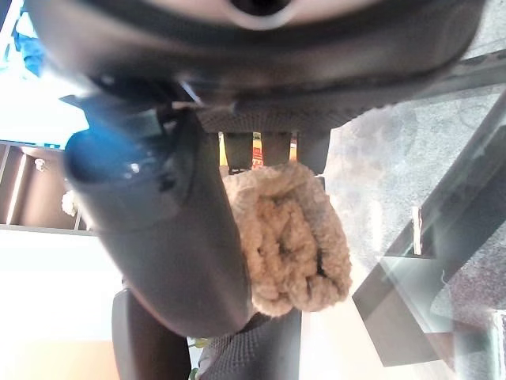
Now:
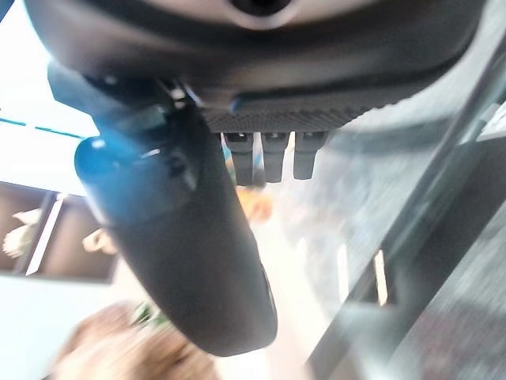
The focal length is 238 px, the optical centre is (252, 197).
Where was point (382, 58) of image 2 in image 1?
on the gripper
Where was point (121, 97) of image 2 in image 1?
on the gripper
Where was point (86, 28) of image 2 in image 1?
on the gripper
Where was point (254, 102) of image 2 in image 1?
on the gripper
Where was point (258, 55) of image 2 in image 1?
on the gripper
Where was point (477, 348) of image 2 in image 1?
out of view
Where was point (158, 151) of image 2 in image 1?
moved
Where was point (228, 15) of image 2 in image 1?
on the gripper
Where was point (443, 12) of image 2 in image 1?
on the gripper
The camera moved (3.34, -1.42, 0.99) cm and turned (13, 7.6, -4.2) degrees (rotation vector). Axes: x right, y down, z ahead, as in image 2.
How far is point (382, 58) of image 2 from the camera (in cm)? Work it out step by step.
In image 1: it moves with the camera, so can't triangulate
Depth ≈ 4.5 cm
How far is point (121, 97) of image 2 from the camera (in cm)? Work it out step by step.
In image 1: it moves with the camera, so can't triangulate
Depth ≈ 5.1 cm
